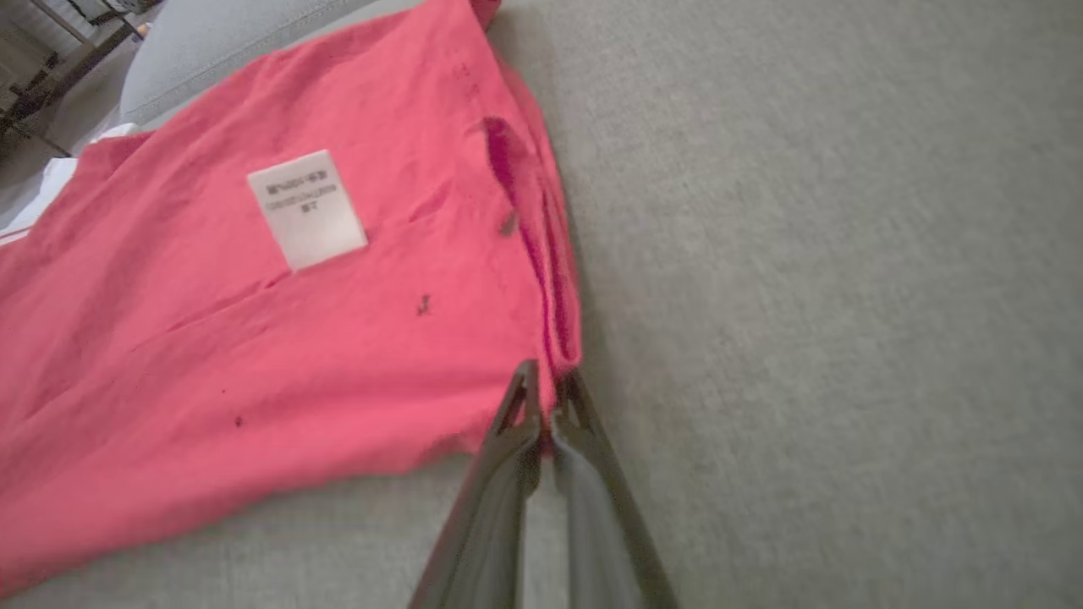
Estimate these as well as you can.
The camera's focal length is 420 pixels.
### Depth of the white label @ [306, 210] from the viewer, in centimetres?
13.6

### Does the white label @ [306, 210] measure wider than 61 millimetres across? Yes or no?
no

